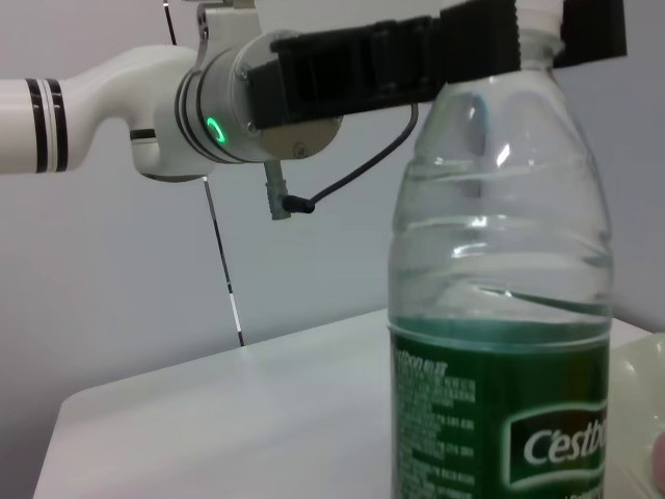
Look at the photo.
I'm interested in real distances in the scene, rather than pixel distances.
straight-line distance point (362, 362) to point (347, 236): 0.194 m
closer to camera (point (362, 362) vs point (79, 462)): Point (79, 462)
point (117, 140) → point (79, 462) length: 0.353 m
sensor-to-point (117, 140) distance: 0.728 m
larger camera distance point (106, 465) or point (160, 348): Point (160, 348)
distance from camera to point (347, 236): 0.824 m
